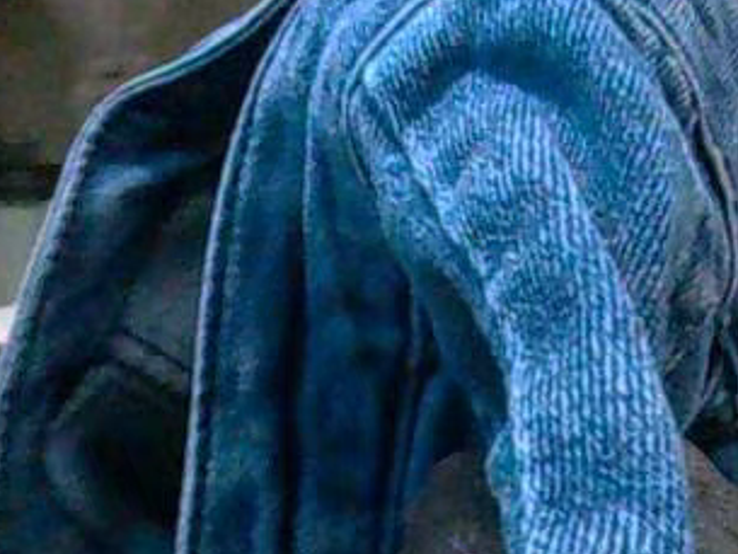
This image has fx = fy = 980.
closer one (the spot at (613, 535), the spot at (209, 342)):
the spot at (613, 535)
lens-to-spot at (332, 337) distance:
11 cm
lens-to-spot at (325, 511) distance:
12 cm
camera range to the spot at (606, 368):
7 cm
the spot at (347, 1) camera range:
11 cm
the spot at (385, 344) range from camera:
11 cm
